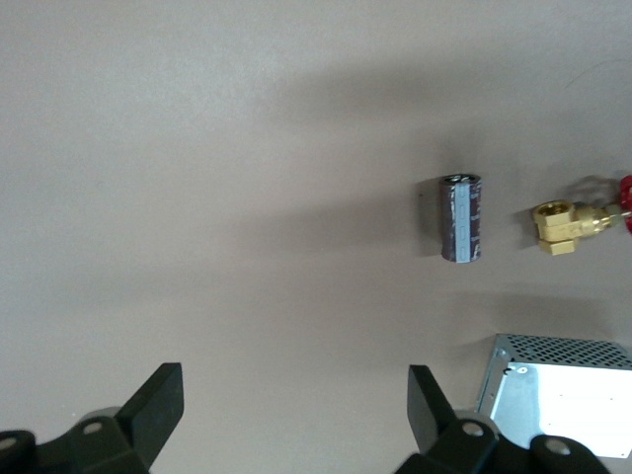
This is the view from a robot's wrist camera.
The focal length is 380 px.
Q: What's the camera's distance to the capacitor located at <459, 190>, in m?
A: 0.266 meters
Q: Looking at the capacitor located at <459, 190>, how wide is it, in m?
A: 0.027 meters
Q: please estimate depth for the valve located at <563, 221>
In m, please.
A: 0.277 meters
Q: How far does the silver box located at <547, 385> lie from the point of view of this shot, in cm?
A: 31.4 centimeters
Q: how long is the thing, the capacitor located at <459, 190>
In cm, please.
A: 6.5 centimeters
